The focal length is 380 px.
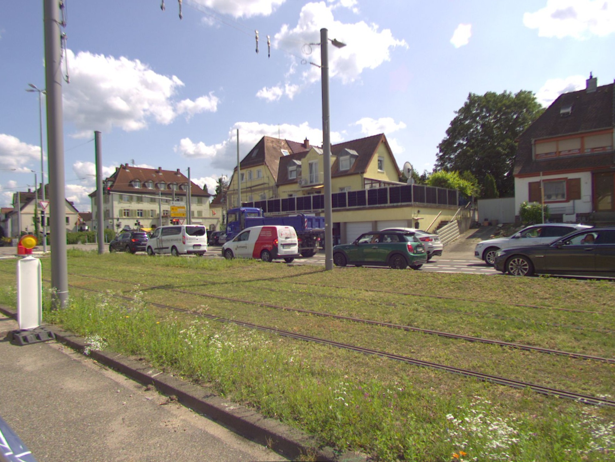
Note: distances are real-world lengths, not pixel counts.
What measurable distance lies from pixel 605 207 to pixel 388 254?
61.7ft

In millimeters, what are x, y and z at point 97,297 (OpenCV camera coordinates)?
(-5547, 1705, 9971)

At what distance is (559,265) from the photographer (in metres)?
10.7

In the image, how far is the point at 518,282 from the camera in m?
10.0

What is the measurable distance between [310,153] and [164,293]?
29.2 meters

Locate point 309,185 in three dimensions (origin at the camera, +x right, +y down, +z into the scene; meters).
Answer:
(0.15, -4.40, 38.22)

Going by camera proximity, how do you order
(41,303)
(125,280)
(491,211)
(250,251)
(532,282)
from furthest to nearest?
1. (491,211)
2. (250,251)
3. (125,280)
4. (532,282)
5. (41,303)

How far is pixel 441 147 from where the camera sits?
44.4 metres

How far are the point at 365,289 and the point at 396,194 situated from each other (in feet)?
56.2

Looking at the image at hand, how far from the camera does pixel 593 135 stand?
2489cm

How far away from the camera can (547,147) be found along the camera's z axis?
26.5 metres

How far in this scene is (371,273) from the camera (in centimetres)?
1281

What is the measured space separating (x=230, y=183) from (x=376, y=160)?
789 inches

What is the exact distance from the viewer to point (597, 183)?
24.5 metres

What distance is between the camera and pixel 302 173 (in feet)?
127

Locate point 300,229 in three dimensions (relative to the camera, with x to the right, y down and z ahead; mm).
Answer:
(-459, -86, 22186)

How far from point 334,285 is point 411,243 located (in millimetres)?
3817

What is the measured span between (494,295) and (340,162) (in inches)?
1116

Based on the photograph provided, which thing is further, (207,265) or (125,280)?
(207,265)

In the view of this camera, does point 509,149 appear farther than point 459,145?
No

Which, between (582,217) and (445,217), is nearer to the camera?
(582,217)

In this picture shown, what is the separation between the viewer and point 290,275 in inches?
545

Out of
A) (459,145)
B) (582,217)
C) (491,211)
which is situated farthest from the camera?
(459,145)
